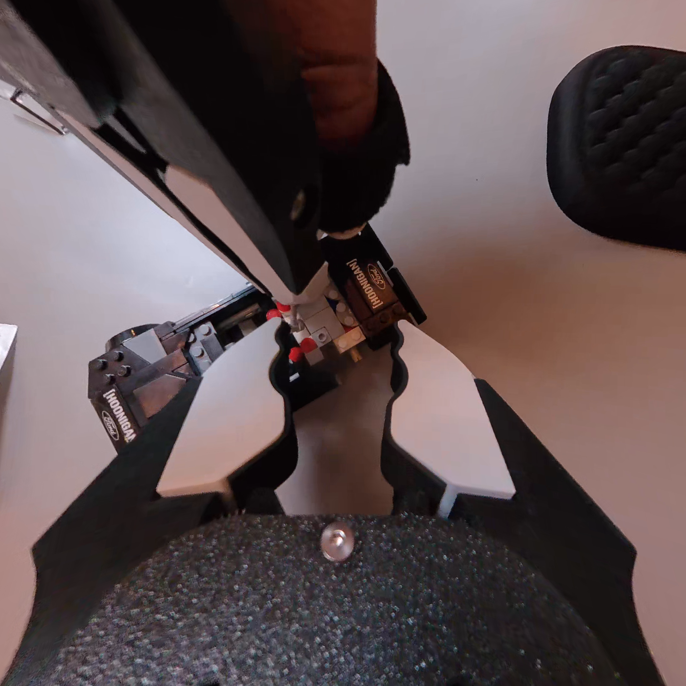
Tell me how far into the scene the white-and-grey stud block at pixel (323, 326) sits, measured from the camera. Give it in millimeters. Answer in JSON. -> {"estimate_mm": 146}
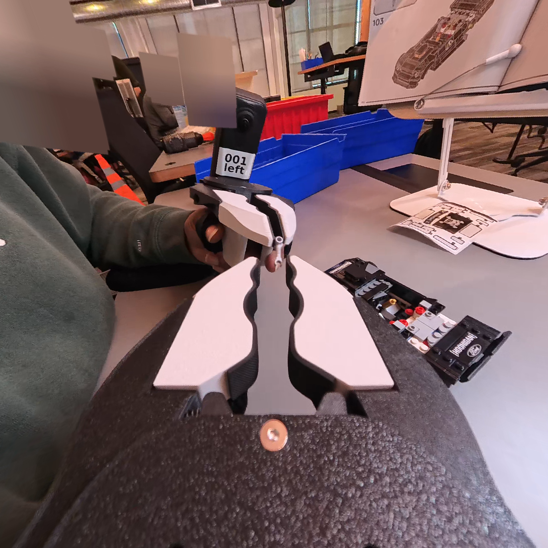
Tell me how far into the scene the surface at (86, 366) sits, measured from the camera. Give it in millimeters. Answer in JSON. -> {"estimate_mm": 218}
